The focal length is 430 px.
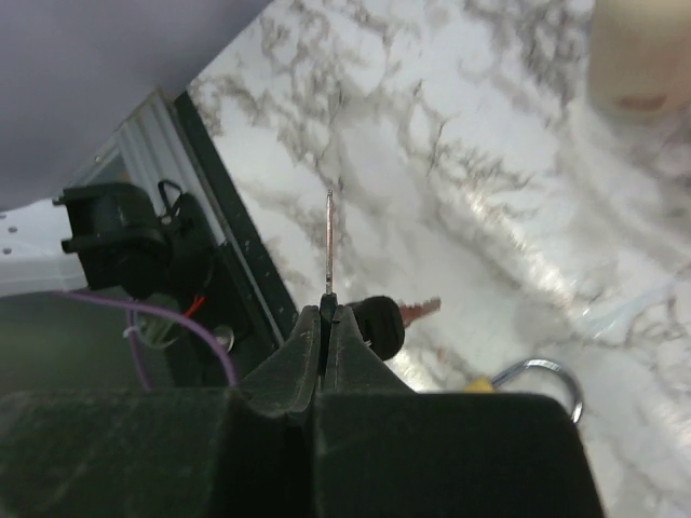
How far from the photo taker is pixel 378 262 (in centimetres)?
38.0

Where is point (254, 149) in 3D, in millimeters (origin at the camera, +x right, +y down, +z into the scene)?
(-107, -127, 479)

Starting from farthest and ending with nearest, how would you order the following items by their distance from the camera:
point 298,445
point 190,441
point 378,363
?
point 378,363 > point 298,445 > point 190,441

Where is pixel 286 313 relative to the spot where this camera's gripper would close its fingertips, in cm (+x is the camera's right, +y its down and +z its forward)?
(-5.4, 3.1, 26.2)

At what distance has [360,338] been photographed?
11.1cm

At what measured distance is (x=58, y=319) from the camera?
0.56m

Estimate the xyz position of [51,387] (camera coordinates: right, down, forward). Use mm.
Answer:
(-379, 162, 534)

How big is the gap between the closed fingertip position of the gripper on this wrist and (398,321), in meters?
0.05

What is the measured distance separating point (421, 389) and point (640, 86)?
0.861 ft

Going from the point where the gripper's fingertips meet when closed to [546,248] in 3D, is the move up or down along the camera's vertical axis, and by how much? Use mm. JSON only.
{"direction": "up", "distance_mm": 29}

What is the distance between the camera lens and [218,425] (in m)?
0.03

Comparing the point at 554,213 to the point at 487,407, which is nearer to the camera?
the point at 487,407

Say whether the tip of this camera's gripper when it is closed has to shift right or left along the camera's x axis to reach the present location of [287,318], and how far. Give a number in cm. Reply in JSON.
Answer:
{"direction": "left", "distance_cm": 5.3}

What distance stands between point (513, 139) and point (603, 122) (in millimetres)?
66

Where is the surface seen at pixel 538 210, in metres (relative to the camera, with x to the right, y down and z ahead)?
(0.149, -0.040, 0.331)

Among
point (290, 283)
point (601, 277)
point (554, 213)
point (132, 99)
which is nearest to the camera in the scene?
point (601, 277)

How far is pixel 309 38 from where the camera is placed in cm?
48.3

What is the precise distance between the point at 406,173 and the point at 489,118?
8.5 centimetres

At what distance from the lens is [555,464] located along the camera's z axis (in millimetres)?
31

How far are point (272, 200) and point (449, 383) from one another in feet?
0.84

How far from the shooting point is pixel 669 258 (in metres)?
0.29

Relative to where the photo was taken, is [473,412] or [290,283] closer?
[473,412]

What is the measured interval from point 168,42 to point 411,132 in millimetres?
365

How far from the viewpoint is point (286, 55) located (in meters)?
0.49

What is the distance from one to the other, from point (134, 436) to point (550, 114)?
0.39 metres

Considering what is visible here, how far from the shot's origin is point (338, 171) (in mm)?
422

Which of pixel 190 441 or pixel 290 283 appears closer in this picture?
pixel 190 441
